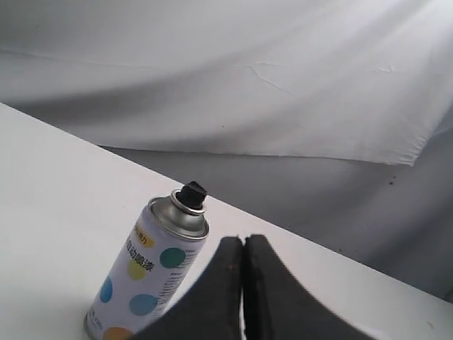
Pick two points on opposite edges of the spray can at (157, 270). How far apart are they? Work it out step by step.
True size ≈ 5.7 cm
Endpoints: (121, 250), (180, 283)
Size in the image = √((180 - 121)² + (283 - 250)²) = 68 px
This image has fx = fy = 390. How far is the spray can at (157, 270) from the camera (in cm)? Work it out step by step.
Depth = focal length × true size / size in the image = 390 × 5.7 / 68 = 32.7 cm
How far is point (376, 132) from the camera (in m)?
0.997
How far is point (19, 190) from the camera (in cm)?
47.4
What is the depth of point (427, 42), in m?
0.918
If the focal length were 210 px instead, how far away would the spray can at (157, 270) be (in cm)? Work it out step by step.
Depth = focal length × true size / size in the image = 210 × 5.7 / 68 = 17.6 cm
